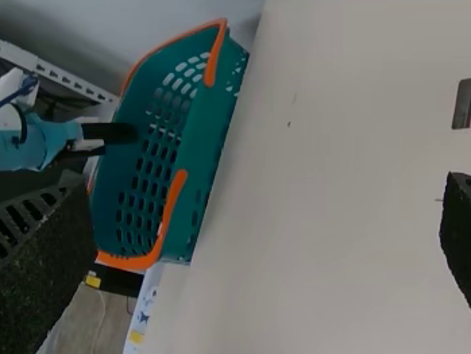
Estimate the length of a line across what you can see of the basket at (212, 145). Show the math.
Actual size ≈ 39.3 cm
Edge pixels: (128, 269), (196, 30)
Size in pixels = √((196 − 128)² + (269 − 30)²) = 248 px
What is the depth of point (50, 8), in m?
1.158
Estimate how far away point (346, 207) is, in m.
0.554
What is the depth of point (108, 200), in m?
0.901
